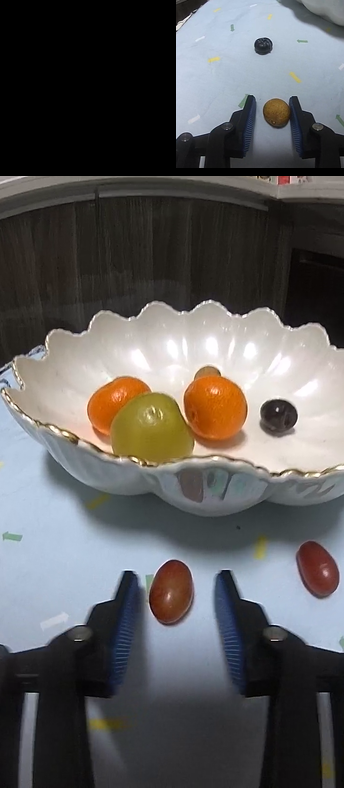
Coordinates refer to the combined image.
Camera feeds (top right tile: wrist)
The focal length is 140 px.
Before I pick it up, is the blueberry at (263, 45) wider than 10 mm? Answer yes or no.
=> yes
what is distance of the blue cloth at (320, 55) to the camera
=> approx. 171 mm
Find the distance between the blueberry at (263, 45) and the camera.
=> approx. 163 mm
